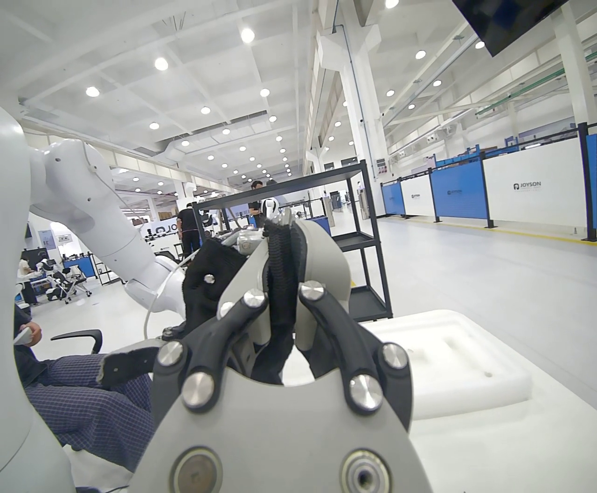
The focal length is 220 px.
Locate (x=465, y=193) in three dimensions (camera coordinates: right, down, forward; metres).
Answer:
(2.601, -0.660, 3.143)

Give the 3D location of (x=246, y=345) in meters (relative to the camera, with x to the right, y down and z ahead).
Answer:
(-0.016, 0.040, 0.083)

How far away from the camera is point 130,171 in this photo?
223.39 inches

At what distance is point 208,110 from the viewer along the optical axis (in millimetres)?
5083

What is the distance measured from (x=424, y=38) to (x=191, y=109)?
4858mm

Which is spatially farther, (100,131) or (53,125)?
(100,131)

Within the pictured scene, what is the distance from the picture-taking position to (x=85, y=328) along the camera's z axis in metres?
2.607

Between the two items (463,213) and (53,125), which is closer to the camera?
(463,213)

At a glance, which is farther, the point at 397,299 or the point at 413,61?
the point at 413,61

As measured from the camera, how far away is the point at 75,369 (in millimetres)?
775

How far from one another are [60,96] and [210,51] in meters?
2.834

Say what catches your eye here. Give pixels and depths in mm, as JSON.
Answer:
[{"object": "black shelf rack", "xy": [368, 302], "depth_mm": 1144}]

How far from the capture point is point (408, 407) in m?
0.056

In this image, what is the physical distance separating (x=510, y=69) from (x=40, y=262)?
9630mm

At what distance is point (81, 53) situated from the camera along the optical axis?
3.014m

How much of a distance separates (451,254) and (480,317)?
1.263 metres

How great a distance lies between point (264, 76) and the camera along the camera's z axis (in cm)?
453.3

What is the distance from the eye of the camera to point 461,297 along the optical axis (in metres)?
1.534
